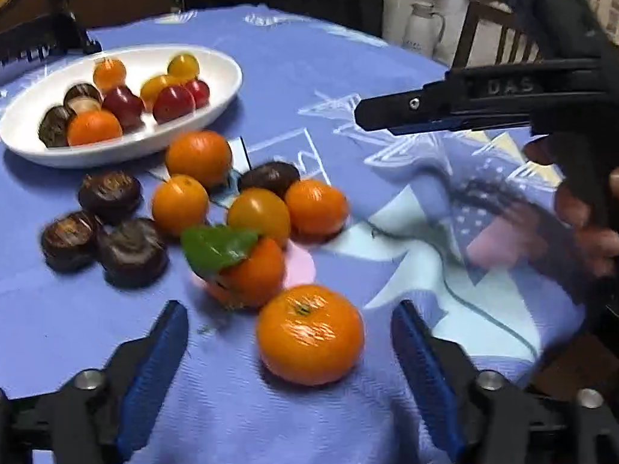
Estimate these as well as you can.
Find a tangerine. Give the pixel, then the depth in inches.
309,334, 5.3in

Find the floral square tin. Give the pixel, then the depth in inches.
There isn't a floral square tin in this view.

